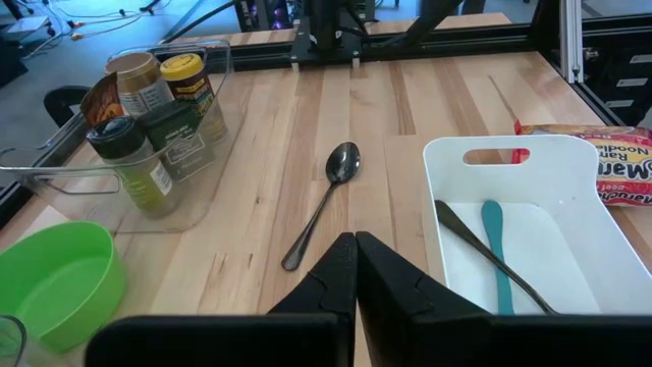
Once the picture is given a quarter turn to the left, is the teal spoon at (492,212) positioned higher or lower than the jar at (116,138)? higher
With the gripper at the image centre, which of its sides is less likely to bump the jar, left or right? right
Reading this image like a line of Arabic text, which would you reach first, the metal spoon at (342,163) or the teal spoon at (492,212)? the teal spoon
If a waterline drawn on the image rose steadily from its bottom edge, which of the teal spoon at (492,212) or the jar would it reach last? the jar
